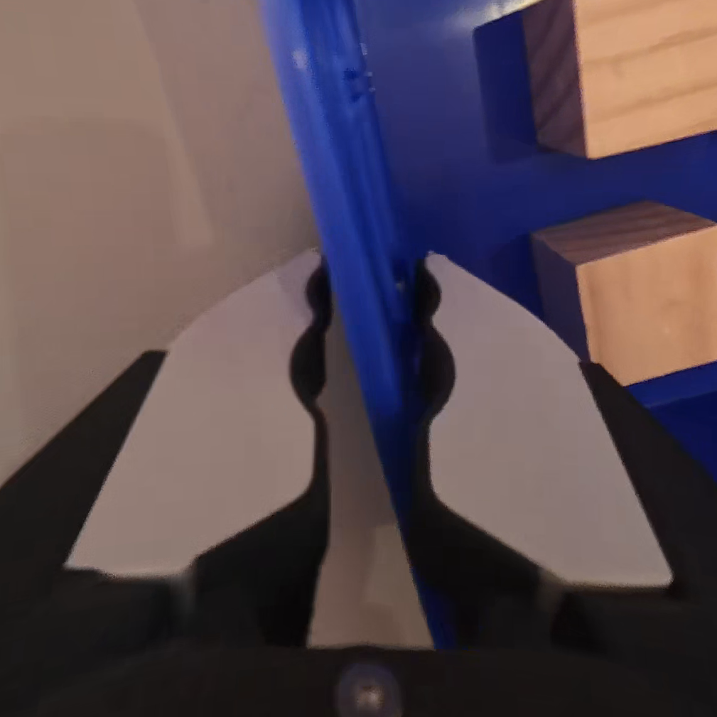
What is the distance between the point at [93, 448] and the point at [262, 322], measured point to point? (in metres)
0.034 metres

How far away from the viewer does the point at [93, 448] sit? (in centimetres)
7.9 centimetres

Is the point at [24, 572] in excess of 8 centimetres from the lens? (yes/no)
no

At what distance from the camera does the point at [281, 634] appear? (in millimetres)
237 millimetres

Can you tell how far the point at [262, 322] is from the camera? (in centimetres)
10.1 centimetres

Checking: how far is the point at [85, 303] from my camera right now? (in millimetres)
185 millimetres

